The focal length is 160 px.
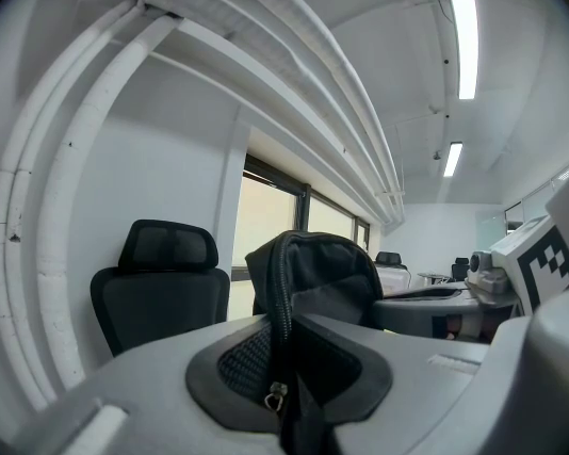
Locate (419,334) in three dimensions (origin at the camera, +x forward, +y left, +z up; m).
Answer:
(0.092, -0.110, -0.085)

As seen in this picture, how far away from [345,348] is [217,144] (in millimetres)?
875

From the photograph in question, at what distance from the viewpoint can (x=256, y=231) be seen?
1297mm

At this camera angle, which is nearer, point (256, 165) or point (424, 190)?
point (256, 165)

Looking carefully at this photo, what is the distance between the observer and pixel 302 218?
162.7 centimetres

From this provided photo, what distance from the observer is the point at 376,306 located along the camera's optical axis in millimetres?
137

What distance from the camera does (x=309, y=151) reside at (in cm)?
126.4

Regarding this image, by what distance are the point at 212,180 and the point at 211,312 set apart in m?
0.588

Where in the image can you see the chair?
(161,287)

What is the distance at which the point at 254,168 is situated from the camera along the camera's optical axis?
119.8 centimetres

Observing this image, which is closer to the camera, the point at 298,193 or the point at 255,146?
the point at 255,146

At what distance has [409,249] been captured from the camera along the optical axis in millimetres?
3344

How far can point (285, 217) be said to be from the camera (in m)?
1.550

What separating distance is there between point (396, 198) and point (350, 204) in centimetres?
90.7

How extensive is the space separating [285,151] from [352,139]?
1.808 ft

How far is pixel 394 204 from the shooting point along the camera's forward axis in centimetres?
261.0

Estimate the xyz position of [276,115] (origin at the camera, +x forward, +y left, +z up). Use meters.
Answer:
(0.986, 0.053, 0.766)

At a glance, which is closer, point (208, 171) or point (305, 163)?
point (208, 171)
